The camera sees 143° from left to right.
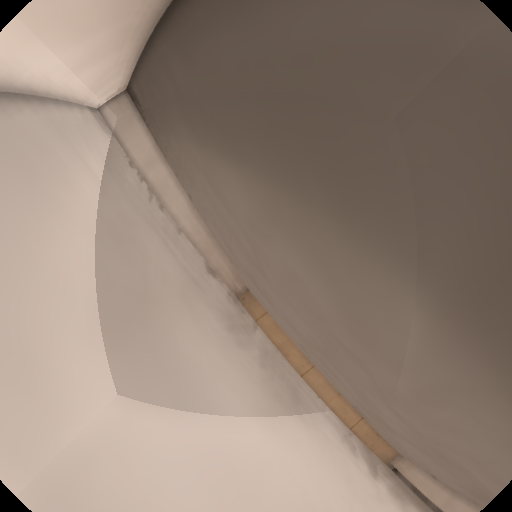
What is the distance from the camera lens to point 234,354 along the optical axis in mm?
365

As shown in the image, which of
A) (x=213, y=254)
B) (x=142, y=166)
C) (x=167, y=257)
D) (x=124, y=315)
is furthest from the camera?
(x=213, y=254)

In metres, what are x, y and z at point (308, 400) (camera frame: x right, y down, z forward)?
(0.251, 0.691, 0.789)

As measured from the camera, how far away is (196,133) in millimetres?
352

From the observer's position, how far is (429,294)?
12.5 centimetres

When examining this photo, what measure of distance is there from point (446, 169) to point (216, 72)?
0.231m

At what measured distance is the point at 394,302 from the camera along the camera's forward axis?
17.7cm

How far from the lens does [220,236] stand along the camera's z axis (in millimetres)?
1285

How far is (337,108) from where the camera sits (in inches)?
3.93

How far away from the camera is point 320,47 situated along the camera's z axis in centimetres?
7.0

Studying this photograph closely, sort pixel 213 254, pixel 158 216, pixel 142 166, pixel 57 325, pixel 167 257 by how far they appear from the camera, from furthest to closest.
pixel 213 254, pixel 142 166, pixel 158 216, pixel 167 257, pixel 57 325

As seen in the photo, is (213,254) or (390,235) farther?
(213,254)

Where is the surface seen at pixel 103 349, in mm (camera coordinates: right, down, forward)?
(-87, 54, 86)

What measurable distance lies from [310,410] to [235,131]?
842mm

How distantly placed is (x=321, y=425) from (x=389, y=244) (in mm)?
687

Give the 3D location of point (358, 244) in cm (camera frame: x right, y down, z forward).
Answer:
(9.9, -1.1, 18.0)

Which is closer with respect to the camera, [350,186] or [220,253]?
[350,186]

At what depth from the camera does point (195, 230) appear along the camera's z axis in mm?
1706

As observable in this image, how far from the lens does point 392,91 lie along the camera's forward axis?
63 millimetres

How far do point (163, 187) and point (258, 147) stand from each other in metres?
1.317

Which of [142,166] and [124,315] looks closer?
[124,315]

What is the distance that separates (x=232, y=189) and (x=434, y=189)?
0.377 m

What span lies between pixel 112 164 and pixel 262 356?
2.593 feet
